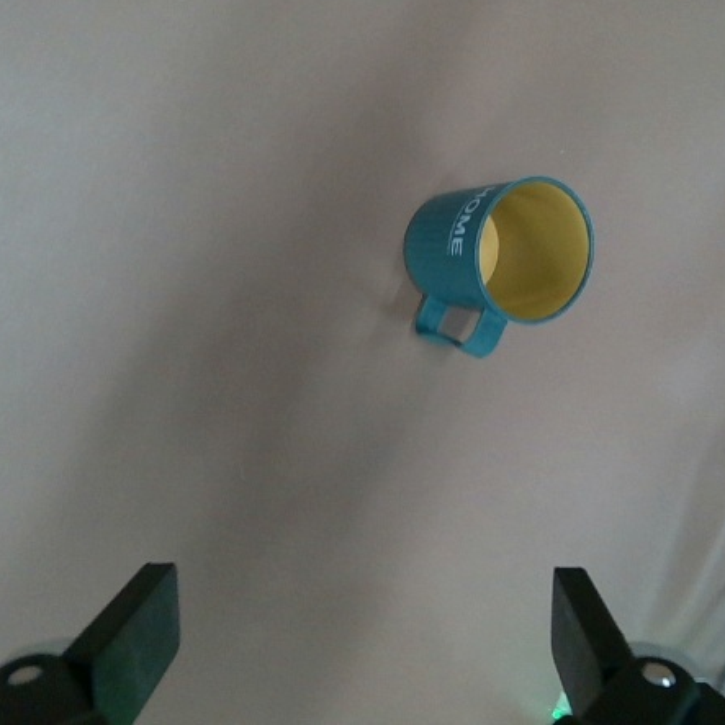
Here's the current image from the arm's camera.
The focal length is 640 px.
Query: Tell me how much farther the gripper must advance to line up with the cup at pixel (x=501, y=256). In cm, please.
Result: Looks like 27 centimetres.
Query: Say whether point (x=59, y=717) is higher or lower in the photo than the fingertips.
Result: In the photo, point (x=59, y=717) appears lower than the fingertips.
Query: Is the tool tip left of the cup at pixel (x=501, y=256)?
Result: yep
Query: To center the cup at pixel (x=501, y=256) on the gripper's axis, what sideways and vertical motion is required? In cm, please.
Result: It's 7 centimetres to the right and 9 centimetres up.
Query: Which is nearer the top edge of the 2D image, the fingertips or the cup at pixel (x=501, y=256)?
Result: The cup at pixel (x=501, y=256) is closer to the top edge than the fingertips.
